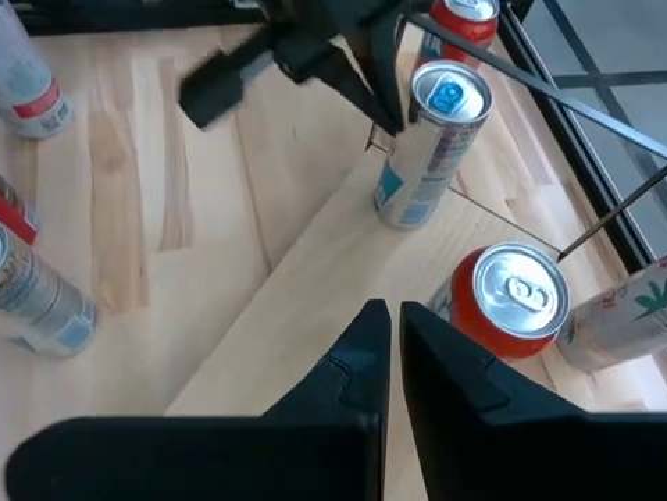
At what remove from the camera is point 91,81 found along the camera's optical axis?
0.481m

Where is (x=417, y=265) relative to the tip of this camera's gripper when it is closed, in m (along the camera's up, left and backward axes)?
(0.006, -0.053, -0.264)

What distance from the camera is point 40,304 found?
11.46 inches

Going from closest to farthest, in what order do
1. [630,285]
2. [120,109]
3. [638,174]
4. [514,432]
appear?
[514,432] < [630,285] < [120,109] < [638,174]

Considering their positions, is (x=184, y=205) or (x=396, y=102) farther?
(x=184, y=205)

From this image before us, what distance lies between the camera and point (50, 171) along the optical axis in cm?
43.0

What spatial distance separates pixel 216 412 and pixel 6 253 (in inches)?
6.14

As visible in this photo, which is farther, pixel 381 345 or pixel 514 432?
pixel 381 345

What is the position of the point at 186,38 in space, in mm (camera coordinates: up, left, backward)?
(240, 165, -522)

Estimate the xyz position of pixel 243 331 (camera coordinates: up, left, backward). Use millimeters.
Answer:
(-59, 65, -336)

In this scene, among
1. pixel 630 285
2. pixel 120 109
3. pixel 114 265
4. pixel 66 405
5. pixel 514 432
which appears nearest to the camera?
pixel 514 432

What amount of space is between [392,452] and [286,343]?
0.106 m

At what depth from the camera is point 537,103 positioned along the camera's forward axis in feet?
1.738

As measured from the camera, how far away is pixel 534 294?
23.6cm

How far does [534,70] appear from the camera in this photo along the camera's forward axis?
0.536 meters

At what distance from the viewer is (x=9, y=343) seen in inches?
14.20

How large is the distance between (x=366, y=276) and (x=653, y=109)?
6.592 ft

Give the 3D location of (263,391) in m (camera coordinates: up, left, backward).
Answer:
(-0.098, 0.048, -0.319)

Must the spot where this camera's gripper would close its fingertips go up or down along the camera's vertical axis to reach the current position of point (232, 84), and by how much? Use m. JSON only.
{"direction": "up", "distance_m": 0.100}

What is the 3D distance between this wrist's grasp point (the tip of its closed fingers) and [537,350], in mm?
157

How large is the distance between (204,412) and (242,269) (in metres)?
0.132

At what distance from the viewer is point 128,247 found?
15.92 inches

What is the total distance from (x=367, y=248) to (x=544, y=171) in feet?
0.809

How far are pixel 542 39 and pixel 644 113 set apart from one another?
525 mm

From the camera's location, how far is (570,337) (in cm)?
38.0

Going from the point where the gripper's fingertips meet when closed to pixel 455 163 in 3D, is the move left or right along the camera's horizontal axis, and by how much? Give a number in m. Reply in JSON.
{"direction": "right", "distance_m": 0.067}
